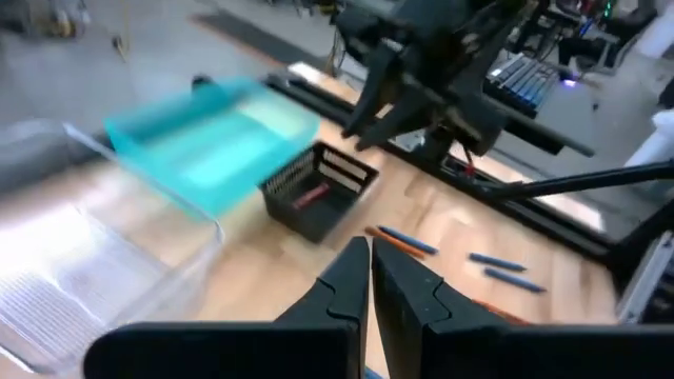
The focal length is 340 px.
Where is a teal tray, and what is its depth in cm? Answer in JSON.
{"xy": [214, 138], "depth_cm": 55.6}
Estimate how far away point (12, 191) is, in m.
0.39
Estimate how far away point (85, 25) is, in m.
2.50
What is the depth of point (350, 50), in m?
0.35
